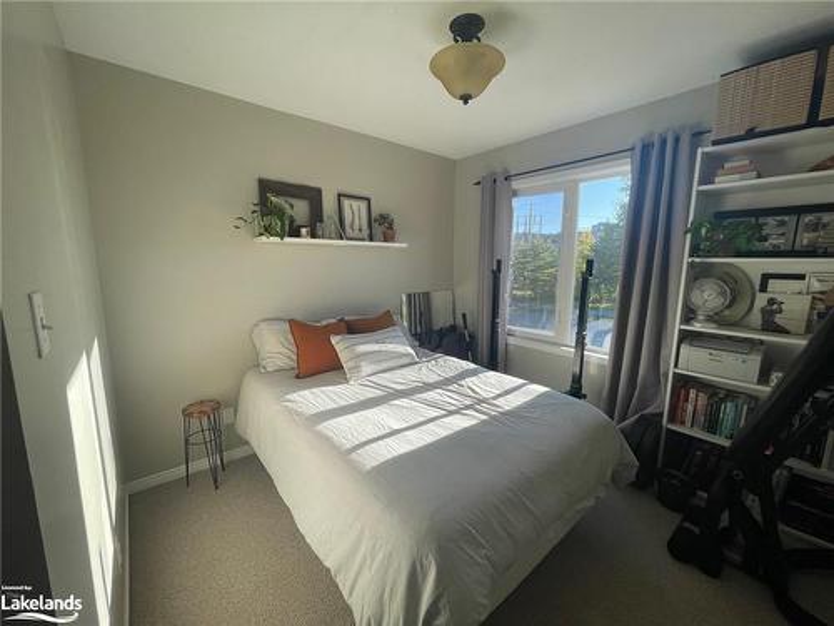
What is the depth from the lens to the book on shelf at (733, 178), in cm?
183.8
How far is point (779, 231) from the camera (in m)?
1.83
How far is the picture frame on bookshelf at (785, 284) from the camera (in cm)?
183.1
